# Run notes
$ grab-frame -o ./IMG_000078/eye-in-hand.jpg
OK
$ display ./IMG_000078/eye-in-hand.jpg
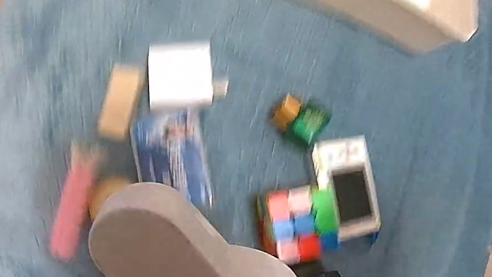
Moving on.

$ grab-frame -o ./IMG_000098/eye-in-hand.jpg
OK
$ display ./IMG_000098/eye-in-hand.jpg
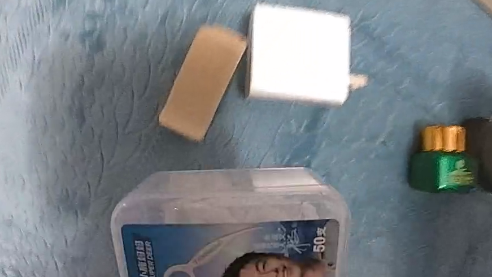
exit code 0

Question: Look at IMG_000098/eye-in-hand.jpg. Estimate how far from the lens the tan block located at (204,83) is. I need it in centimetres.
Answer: Looking through the camera, the tan block located at (204,83) is about 16.7 cm away.

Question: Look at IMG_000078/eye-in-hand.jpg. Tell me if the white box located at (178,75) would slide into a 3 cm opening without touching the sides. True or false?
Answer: False.

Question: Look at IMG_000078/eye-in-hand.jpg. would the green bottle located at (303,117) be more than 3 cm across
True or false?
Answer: True.

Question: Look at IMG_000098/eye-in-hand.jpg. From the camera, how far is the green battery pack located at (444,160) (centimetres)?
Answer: The distance between the lens and the green battery pack located at (444,160) is 18.4 cm.

